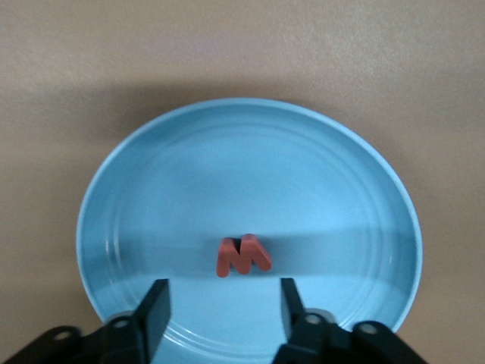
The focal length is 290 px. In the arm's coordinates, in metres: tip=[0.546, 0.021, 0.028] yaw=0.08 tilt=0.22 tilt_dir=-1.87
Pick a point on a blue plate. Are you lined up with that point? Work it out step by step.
Blue plate: pixel (216, 170)
Spot straight below the gripper: (228, 269)
Gap right in the image: about -0.007 m
Gap up in the image: about 0.062 m
Image right, in the arm's axes = (cos(yaw), sin(yaw)) = (cos(0.08), sin(0.08)) = (0.997, 0.080)
Image up, in the arm's axes = (-sin(yaw), cos(yaw)) = (-0.080, 0.997)
Move = gap right * image right + gap up * image up = -0.007 * (0.997, 0.080) + 0.062 * (-0.080, 0.997) = (-0.012, 0.061) m
Target = tip + move = (0.546, 0.021) + (-0.012, 0.061) = (0.534, 0.082) m
Length of the move = sqrt((-0.012)^2 + 0.061^2) = 0.062 m
Lined up (within 0.02 m)? 0.062 >= 0.02, so no
